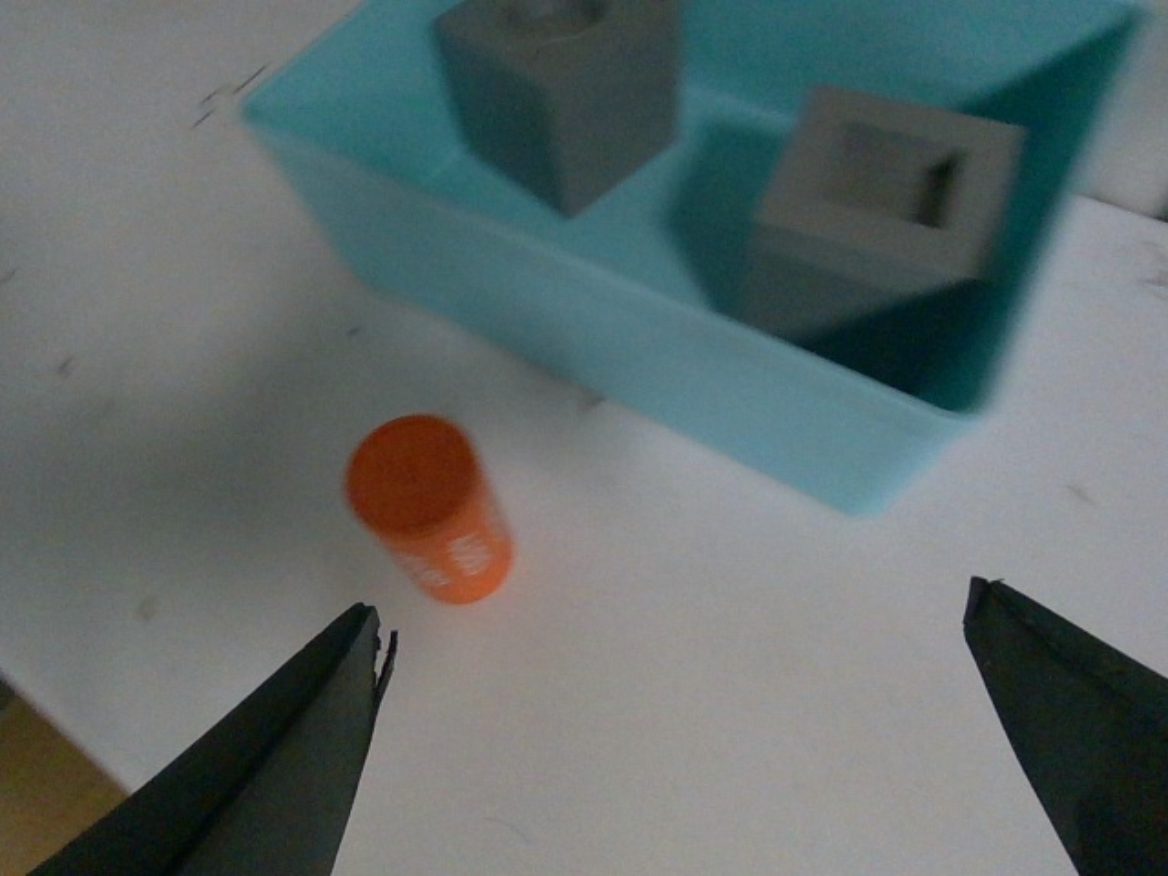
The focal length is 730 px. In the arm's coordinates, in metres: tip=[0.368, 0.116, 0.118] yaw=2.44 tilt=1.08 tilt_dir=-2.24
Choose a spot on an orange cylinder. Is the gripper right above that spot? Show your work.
Orange cylinder: at (433, 506)
Going straight down, the gripper lands at: (631, 786)
Gap right in the image ≈ -0.063 m
Gap up in the image ≈ 0.073 m
Image right, in the arm's axes = (cos(yaw), sin(yaw)) = (cos(2.44), sin(2.44)) = (-0.764, 0.645)
Image up, in the arm's axes = (-sin(yaw), cos(yaw)) = (-0.645, -0.764)
Move = gap right × image right + gap up × image up = -0.063 × (-0.764, 0.645) + 0.073 × (-0.645, -0.764) = (0.001, -0.096) m
Goal = tip + move = (0.368, 0.116) + (0.001, -0.096) = (0.369, 0.020) m
Length of the move = √(0.001² + (-0.096)²) = 0.096 m
Lined up (within 0.02 m)? 0.096 ≥ 0.02, so no
